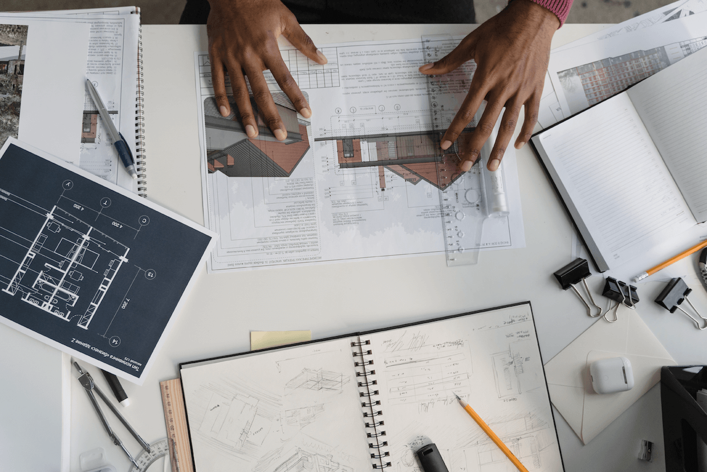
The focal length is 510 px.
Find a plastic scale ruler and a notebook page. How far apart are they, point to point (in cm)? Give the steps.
Plastic scale ruler: pixel (447, 162), depth ≈ 69.1 cm
Notebook page: pixel (613, 181), depth ≈ 69.3 cm
Gap in the image plane ≈ 22.9 cm
Depth gap = 69.3 − 69.1 = 0.2 cm
Distance = √(gap in the image plane² + depth gap²) = √(22.9² + 0.2²) = 22.9 cm
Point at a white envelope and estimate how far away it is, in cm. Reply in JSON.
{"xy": [592, 350], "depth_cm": 68.3}
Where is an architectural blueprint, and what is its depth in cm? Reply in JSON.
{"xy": [340, 166], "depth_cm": 67.4}
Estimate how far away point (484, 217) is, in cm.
68.8
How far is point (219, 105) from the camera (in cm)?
65.5
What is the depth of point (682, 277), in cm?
71.0
